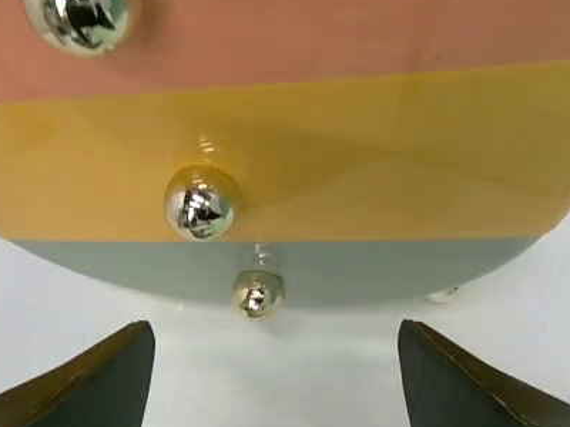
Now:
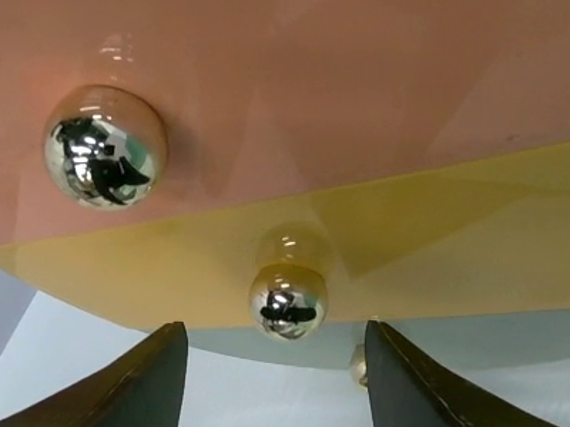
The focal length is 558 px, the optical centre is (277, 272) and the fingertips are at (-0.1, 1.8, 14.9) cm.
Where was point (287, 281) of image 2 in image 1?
[204, 182]
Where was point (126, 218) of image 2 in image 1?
[49, 87]
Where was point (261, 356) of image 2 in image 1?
[129, 281]
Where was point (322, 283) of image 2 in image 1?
[236, 190]
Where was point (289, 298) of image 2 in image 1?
[206, 198]
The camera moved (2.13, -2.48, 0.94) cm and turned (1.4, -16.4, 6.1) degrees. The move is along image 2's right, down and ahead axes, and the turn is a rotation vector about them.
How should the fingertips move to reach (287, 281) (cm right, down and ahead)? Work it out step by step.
Same point in image 1: (204, 182)
Lens distortion: small
Without the rotation = (204, 182) rotated by (-1.4, 16.4, -6.1) degrees = (356, 196)
Shift in y = 196 - 281 = -85 px
Pixels from centre = 196 - 272 = -76 px
Depth = (focal length * move down - pixels from centre * move ahead) / shift = (558 * (-2.48) - (-76) * 0.94) / (-85) = (-1383.84 - (-71.44)) / (-85) = -1312.4 / (-85) = 15.4 cm
Right of the camera = (x - centre x) * depth / focal length = (287 - 277) * 15.4 / 558 = 0.3 cm
Down from the camera = (y - centre y) * depth / focal length = (281 - 272) * 15.4 / 558 = 0.2 cm
From the fingertips = (right, down, depth) - fingertips = (0.3, 0.2, 15.4) - (-0.1, 1.8, 14.9) = (0.4, -1.6, 0.5) cm
Is that point where the fingertips would close? maybe
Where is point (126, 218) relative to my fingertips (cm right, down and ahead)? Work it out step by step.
Same point in image 1: (49, 87)
Lens distortion: small
Without the rotation = (49, 87) rotated by (-1.4, 16.4, -6.1) degrees = (205, 130)
Shift in y = 130 - 218 = -88 px
Pixels from centre = 130 - 272 = -142 px
Depth = (focal length * move down - pixels from centre * move ahead) / shift = (558 * (-2.48) - (-142) * 0.94) / (-88) = (-1383.84 - (-133.48)) / (-88) = -1250.36 / (-88) = 14.2 cm
Right of the camera = (x - centre x) * depth / focal length = (126 - 277) * 14.2 / 558 = -3.8 cm
Down from the camera = (y - centre y) * depth / focal length = (218 - 272) * 14.2 / 558 = -1.4 cm
From the fingertips = (right, down, depth) - fingertips = (-3.8, -1.4, 14.2) - (-0.1, 1.8, 14.9) = (-3.7, -3.2, -0.7) cm
Is that point where the fingertips would close? no
